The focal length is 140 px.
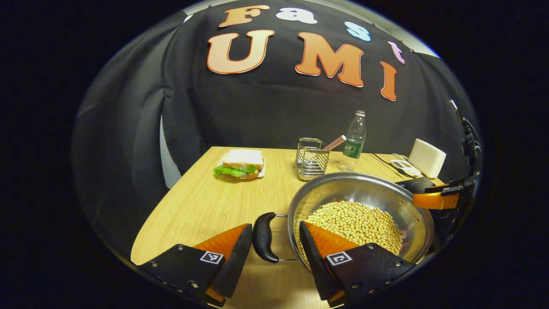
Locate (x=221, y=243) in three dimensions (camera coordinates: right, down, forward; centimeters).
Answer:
(-4.5, 8.5, 9.0)

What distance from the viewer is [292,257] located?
0.15m

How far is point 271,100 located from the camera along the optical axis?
0.55m

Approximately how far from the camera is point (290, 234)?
121 mm

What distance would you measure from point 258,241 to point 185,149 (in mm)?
691

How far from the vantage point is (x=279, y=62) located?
1.514ft

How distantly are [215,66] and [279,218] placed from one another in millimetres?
689

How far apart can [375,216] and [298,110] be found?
0.54 m

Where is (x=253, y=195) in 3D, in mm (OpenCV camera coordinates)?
(-45, 95, 289)

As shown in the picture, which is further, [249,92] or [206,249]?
[249,92]

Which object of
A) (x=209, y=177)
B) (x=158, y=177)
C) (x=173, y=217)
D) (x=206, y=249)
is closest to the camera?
(x=206, y=249)

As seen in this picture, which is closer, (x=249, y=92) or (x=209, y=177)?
(x=209, y=177)

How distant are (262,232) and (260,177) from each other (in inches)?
9.37

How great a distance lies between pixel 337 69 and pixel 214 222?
779 millimetres

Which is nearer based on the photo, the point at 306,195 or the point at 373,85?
the point at 306,195

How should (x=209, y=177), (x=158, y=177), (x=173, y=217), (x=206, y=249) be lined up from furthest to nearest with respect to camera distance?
1. (x=158, y=177)
2. (x=209, y=177)
3. (x=173, y=217)
4. (x=206, y=249)

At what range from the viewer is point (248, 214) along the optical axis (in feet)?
0.76

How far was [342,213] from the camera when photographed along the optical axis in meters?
0.21

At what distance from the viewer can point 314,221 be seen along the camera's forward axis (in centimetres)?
20.2

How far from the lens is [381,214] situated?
0.19m

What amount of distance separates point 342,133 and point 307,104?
0.822 ft

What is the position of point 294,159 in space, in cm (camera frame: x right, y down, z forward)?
(7.5, 0.8, 49.1)

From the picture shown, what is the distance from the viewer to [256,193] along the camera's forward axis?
0.966 feet
